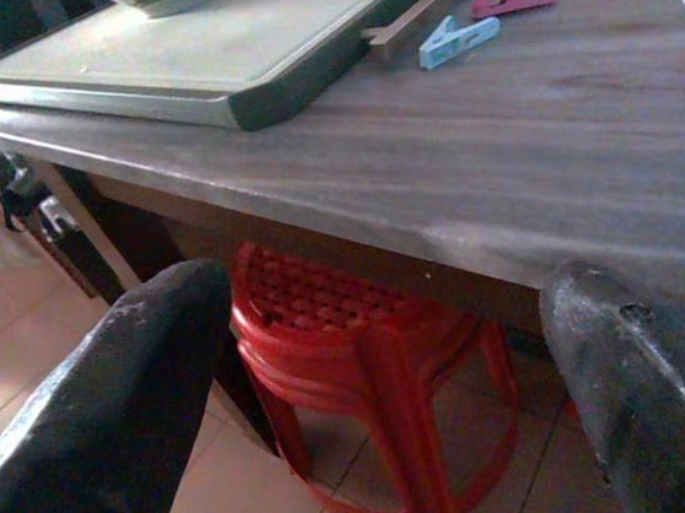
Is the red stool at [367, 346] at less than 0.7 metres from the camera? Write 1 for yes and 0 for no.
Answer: 1
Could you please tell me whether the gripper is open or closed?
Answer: It's open.
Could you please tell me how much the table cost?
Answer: I'm sorry, but the table's price can't be told from a photo.
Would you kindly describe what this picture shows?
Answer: Two dark gripper fingers are held apart in front of a greyish wood-grain table with a tray-like board and small clips on it, and red plastic seating is tucked underneath on a tiled floor.
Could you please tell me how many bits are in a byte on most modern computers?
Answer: Eight bits.
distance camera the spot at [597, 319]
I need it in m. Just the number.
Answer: 0.080
